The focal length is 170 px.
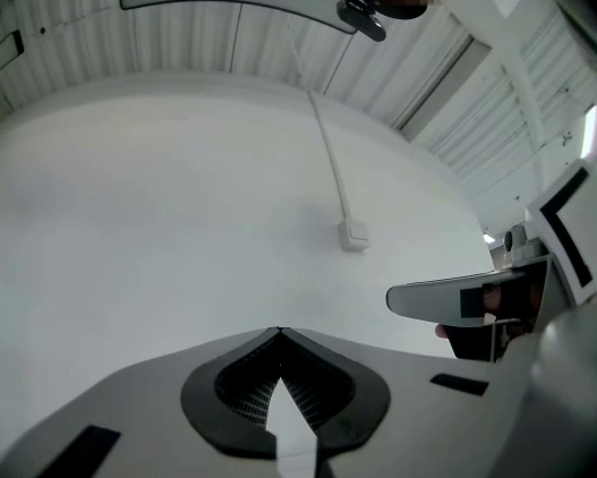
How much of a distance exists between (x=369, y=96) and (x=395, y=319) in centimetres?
155.8

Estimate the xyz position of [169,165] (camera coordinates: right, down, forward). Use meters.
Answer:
(-0.397, -0.234, 0.423)

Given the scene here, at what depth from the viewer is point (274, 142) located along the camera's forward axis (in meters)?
0.624

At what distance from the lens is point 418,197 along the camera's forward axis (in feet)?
2.886

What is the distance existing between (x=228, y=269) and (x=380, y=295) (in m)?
0.456

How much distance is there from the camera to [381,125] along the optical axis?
1.201 m

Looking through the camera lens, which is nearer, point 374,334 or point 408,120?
point 374,334

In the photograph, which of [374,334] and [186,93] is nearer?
[374,334]

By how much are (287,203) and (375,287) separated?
38.1 cm

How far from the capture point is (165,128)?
477 mm

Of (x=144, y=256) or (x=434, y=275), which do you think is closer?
(x=144, y=256)

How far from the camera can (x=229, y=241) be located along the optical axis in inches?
15.80

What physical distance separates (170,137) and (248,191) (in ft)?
1.272

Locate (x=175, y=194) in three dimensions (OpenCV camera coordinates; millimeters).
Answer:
(-339, -127, 395)

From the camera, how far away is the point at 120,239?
295 mm

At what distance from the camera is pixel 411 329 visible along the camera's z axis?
505 millimetres

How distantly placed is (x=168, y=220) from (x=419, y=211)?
108.0 centimetres

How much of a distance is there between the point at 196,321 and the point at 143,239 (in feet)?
0.789

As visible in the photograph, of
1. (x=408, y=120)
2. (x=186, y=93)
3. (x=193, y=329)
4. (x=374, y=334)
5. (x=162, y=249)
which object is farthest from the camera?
(x=408, y=120)

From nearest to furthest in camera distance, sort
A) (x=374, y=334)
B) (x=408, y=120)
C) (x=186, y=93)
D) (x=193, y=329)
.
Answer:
(x=193, y=329), (x=374, y=334), (x=186, y=93), (x=408, y=120)

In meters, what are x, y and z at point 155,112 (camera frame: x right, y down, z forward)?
(-0.604, -0.564, 0.494)

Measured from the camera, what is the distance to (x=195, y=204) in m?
0.407

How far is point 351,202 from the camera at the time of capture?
626mm
